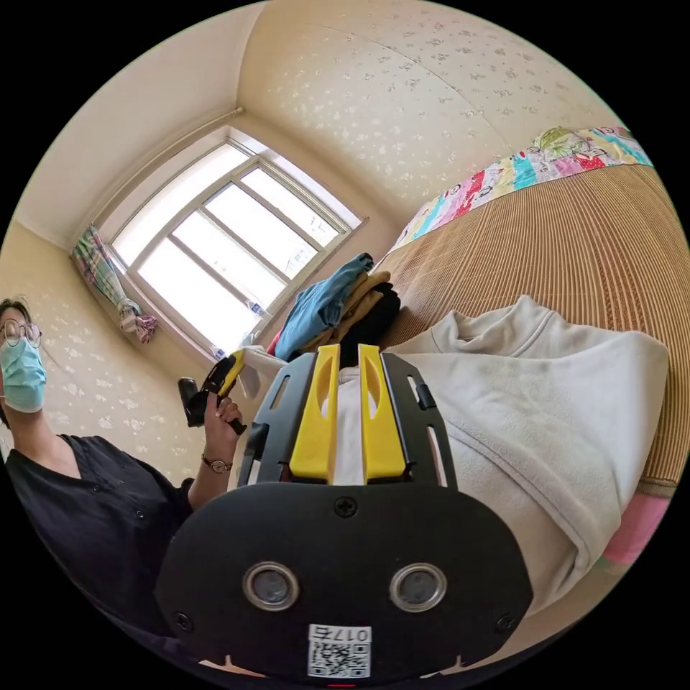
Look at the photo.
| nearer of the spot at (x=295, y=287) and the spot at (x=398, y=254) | The spot at (x=398, y=254). |
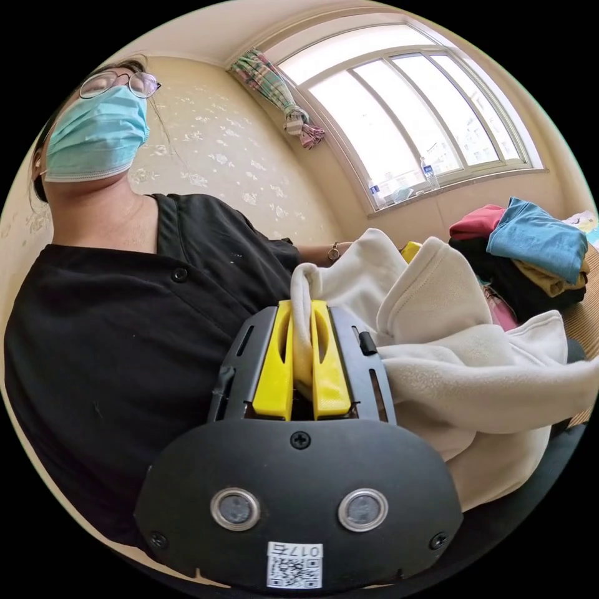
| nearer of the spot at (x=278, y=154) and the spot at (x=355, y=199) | The spot at (x=278, y=154). |
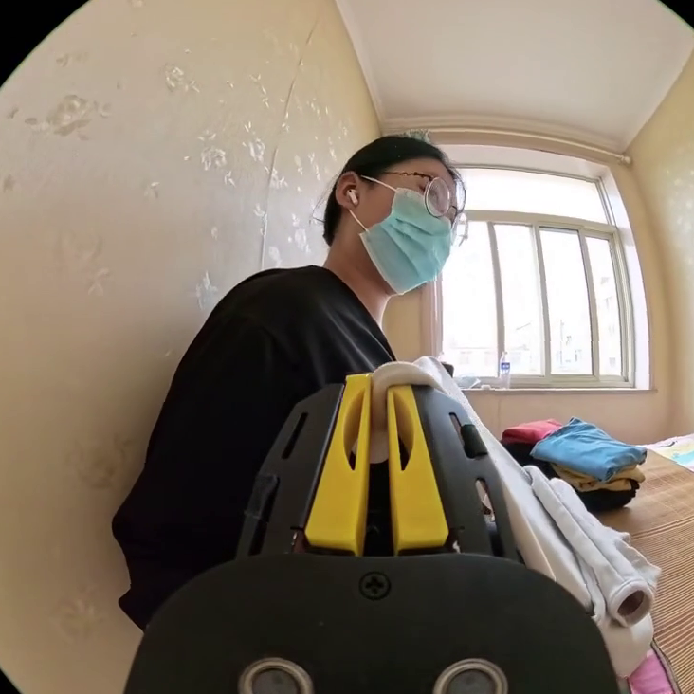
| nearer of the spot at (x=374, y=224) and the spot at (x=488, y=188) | The spot at (x=374, y=224). |
